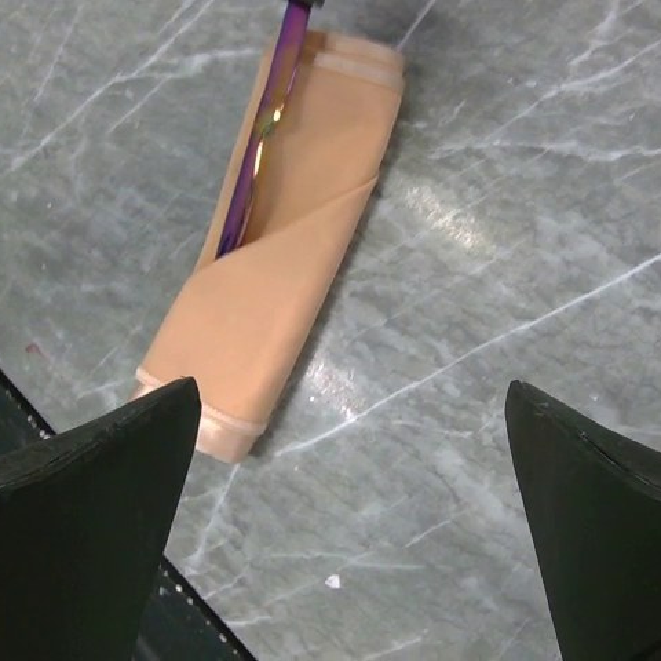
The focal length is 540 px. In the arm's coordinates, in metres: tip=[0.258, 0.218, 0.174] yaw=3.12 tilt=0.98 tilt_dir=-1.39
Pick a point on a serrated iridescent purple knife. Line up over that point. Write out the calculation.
Serrated iridescent purple knife: at (285, 58)
Spot straight below the gripper: (444, 380)
Gap right in the picture ≈ -0.069 m
Gap up in the picture ≈ 0.165 m
Picture right, in the arm's axes = (cos(yaw), sin(yaw)) = (cos(3.12), sin(3.12)) = (-1.000, 0.022)
Picture up, in the arm's axes = (-sin(yaw), cos(yaw)) = (-0.022, -1.000)
Move = gap right × picture right + gap up × picture up = -0.069 × (-1.000, 0.022) + 0.165 × (-0.022, -1.000) = (0.065, -0.167) m
Goal = tip + move = (0.258, 0.218) + (0.065, -0.167) = (0.323, 0.051) m
Distance to move = √(0.065² + (-0.167)²) = 0.179 m
Lined up before moving (within 0.02 m)? 0.179 ≥ 0.02, so no
